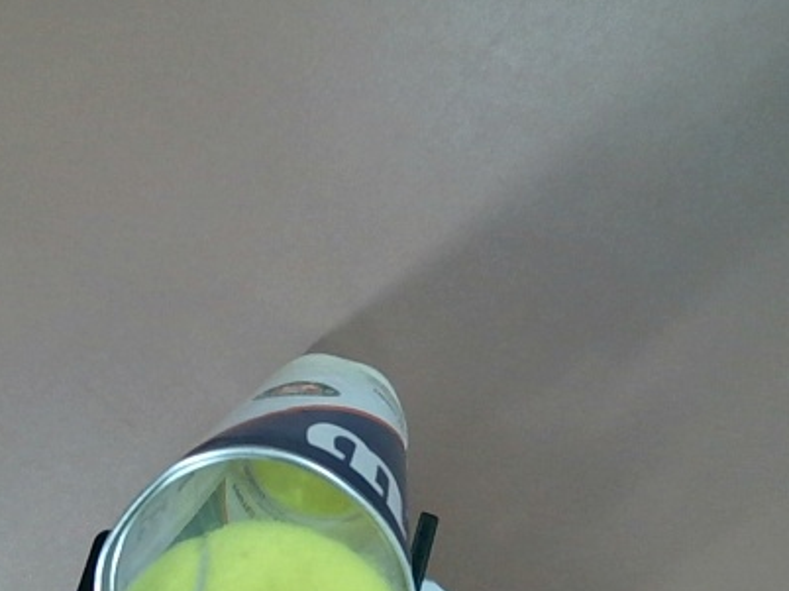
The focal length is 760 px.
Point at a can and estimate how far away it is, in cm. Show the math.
Location: (309, 454)
Edge pixels: (137, 497), (405, 494)
Size in the image = sqrt((405 - 137)^2 + (497 - 494)^2) = 268 px
True size: about 7.3 cm
Distance from the camera = focal length * true size / size in the image = 760 * 7.3 / 268 = 20.7 cm
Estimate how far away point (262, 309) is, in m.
0.38
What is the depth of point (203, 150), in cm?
36.6
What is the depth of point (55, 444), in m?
0.40
